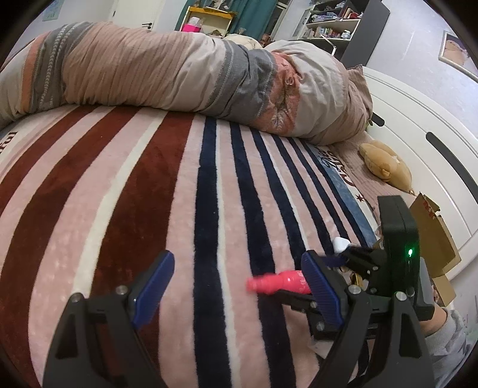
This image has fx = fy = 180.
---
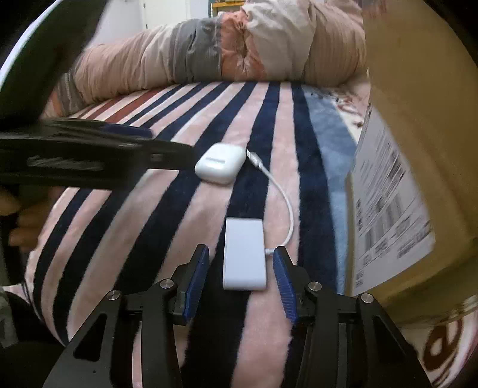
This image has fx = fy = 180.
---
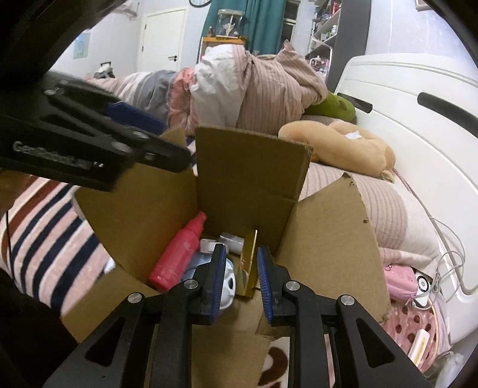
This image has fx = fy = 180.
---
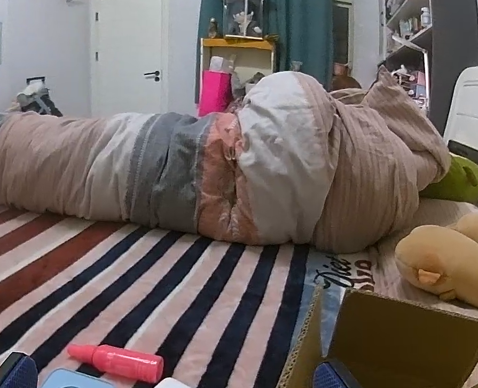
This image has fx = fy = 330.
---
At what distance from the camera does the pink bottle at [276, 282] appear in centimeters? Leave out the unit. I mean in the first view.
17.9

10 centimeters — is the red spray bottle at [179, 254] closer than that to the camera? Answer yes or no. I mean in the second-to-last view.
No.

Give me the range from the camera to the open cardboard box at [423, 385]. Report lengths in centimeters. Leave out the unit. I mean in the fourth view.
20.7

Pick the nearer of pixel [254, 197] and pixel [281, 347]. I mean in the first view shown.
pixel [281, 347]

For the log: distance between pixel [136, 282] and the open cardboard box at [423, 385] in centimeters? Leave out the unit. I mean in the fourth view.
44.6

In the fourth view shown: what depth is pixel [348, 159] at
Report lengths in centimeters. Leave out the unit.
58.3

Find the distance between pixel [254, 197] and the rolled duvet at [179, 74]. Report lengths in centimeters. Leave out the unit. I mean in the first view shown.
33.6

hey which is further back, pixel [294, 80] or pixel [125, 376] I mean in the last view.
pixel [294, 80]

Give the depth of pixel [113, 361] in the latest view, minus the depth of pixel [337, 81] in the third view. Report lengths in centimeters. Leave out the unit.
-70.5

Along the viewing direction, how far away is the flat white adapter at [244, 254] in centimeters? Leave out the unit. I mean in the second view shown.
12.0

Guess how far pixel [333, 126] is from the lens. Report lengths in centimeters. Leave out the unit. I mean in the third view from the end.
26.1

